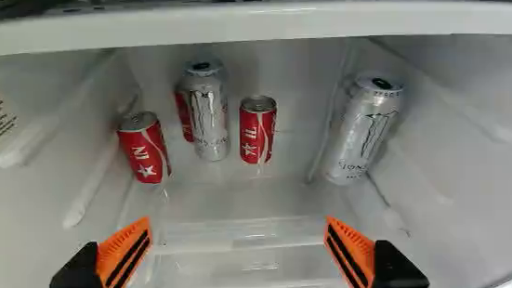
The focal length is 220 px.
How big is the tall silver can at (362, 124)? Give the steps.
Real size ~ 15.4 cm
Opposite edges: (334, 182), (385, 77)
Size in the image = sqrt((385 - 334)**2 + (182 - 77)**2) = 117 px
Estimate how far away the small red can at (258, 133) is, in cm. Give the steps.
Real size ~ 10.9 cm
Opposite edges: (258, 96), (258, 163)
Size in the image = 163 - 96 = 67 px
Distance = focal length * real size / size in the image = 220 * 10.9 / 67 = 35.8 cm
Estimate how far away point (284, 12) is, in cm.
11.7
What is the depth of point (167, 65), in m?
0.373
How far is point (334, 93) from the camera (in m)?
0.424
